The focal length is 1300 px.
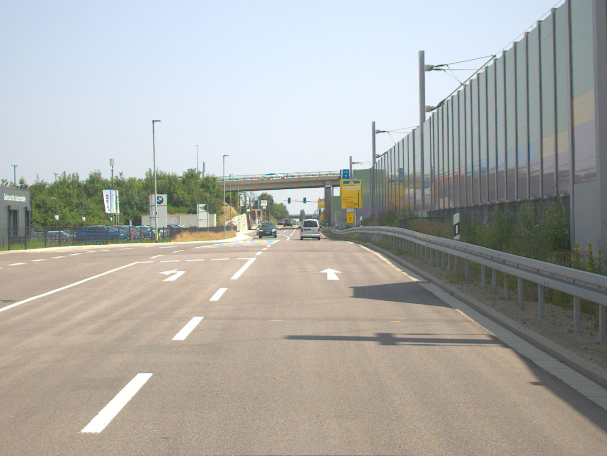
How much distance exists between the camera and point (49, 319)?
1837 centimetres

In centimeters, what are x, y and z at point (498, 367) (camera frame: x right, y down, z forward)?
(192, 136, 1279)

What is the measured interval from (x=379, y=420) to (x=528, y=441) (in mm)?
1251

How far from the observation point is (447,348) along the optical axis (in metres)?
14.4

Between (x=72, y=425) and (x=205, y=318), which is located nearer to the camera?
(x=72, y=425)

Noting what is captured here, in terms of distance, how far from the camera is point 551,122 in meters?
34.0

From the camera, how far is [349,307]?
64.8 feet

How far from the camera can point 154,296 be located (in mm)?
22264

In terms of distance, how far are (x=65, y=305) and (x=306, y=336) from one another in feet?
22.8

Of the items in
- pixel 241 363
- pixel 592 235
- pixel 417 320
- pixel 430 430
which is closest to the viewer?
pixel 430 430

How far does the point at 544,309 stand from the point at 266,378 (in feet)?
27.6

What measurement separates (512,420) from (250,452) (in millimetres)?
2347

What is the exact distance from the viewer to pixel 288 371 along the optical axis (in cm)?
1223

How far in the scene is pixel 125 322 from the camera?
17434 millimetres

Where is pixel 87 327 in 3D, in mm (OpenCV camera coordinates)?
(-2833, 1290, 17031)

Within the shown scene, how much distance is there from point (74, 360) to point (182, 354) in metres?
1.12

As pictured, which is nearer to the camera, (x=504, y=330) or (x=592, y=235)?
(x=504, y=330)

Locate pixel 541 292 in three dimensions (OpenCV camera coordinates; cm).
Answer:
(378, 101, 2070)

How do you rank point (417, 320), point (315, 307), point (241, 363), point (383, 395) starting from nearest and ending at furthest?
point (383, 395)
point (241, 363)
point (417, 320)
point (315, 307)

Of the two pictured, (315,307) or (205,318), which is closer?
(205,318)

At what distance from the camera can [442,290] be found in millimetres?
23998

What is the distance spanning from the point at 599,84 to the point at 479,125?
28.0 meters

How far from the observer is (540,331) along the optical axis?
15.9 m
